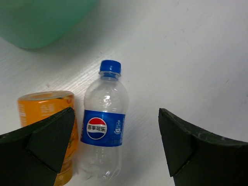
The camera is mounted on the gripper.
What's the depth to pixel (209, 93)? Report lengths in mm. About 284 mm
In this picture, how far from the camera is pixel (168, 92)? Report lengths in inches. About 10.5 in
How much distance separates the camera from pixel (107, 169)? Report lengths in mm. About 199 mm
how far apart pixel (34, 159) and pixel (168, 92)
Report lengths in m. About 0.229 m
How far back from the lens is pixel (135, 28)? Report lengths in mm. About 266 mm
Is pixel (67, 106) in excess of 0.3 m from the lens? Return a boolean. False
